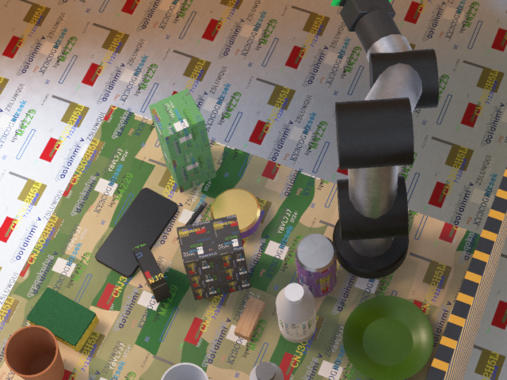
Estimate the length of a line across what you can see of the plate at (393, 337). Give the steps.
True size ≈ 14.5 cm
Edge pixels: (343, 337), (432, 337)
Size in pixels = 432 - 343 = 89 px
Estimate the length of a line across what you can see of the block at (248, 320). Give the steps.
True size ≈ 6.9 cm
Edge pixels: (241, 337), (258, 299)
Size in pixels = √((258 - 241)² + (337 - 299)²) = 42 px
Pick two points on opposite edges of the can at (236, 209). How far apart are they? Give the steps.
True size ≈ 8.8 cm
Edge pixels: (217, 196), (259, 224)
Size in pixels = √((259 - 217)² + (224 - 196)²) = 50 px
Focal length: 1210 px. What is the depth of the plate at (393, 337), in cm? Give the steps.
Depth = focal length · true size / size in pixels = 1210 · 14.5 / 89 = 197.1 cm
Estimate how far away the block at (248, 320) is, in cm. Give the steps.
Depth = focal length · true size / size in pixels = 1210 · 6.9 / 42 = 198.8 cm
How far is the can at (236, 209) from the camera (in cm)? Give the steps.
Depth = focal length · true size / size in pixels = 1210 · 8.8 / 50 = 213.0 cm
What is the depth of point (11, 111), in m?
3.195
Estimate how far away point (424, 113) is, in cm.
310.8
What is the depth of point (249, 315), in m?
1.996
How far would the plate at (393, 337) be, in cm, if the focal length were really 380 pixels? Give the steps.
Depth = focal length · true size / size in pixels = 380 · 14.5 / 89 = 61.9 cm
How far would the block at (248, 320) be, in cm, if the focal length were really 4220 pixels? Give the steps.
Depth = focal length · true size / size in pixels = 4220 · 6.9 / 42 = 693.3 cm
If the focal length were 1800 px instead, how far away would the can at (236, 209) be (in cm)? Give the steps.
Depth = focal length · true size / size in pixels = 1800 · 8.8 / 50 = 316.8 cm
